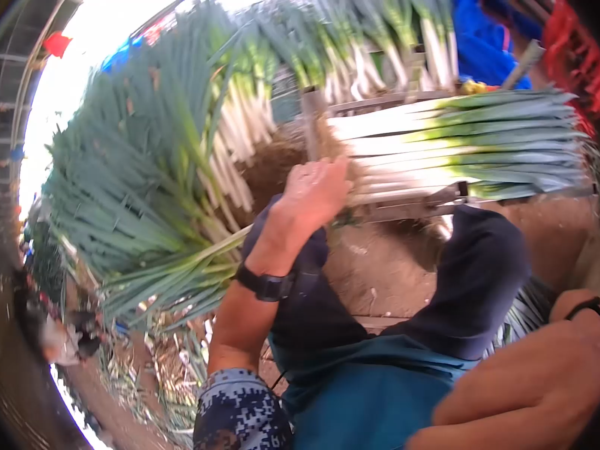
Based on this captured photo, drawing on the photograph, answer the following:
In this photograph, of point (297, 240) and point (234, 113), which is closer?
point (297, 240)

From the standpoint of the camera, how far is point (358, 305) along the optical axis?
0.75 metres

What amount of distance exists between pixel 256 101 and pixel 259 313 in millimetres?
821

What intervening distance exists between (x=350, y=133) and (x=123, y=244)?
2.860ft

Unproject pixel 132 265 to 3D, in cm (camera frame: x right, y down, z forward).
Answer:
(-67.0, 16.0, 73.3)

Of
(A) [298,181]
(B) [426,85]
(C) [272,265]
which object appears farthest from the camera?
(B) [426,85]

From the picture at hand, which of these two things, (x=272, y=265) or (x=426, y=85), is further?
(x=426, y=85)

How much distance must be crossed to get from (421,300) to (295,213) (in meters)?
0.65

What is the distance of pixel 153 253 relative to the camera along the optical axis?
0.74 meters

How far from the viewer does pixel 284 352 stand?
15.15 inches

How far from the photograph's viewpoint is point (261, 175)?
82.1 cm

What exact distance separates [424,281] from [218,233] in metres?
0.77

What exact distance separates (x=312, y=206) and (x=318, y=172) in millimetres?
56

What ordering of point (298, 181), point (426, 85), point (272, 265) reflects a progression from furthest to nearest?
1. point (426, 85)
2. point (298, 181)
3. point (272, 265)

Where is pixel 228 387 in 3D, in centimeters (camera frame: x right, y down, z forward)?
(-8.3, 19.0, 21.0)

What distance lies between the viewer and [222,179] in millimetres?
799

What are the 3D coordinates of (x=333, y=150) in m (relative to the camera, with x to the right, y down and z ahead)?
(0.079, -0.179, 0.528)

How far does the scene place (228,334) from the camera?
0.27 metres

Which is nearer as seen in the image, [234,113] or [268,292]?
[268,292]

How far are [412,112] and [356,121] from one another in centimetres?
15.3

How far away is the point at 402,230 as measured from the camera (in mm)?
693

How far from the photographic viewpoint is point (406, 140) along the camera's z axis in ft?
1.65

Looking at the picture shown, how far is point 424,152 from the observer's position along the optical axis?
1.606 ft
